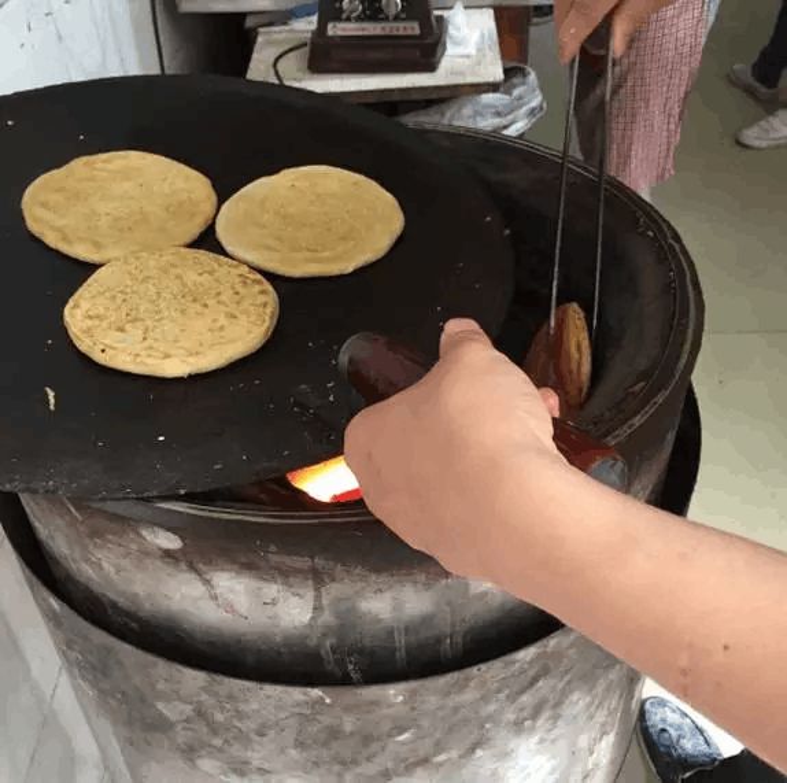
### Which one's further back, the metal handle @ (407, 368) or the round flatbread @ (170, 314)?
round flatbread

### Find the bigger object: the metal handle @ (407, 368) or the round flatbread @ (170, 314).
metal handle

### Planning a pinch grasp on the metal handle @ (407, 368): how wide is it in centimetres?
2.7

